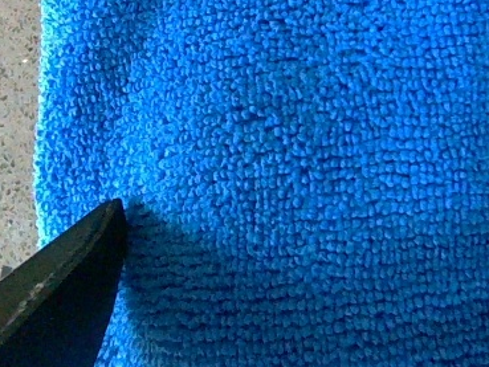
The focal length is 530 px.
To line up with the towel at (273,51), the gripper must shift left.
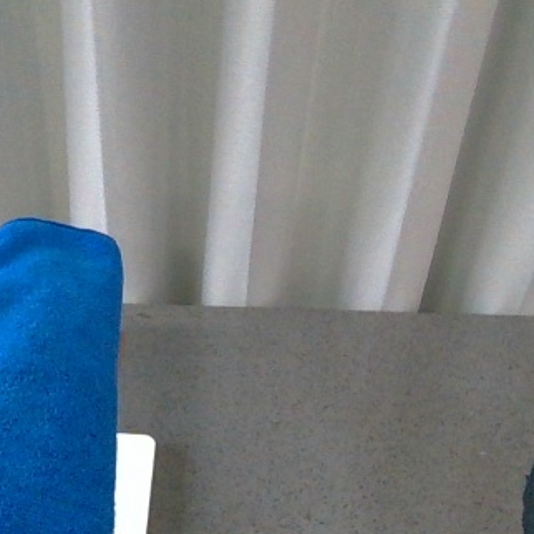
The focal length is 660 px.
To line up with the towel at (25,435), the gripper must shift left.
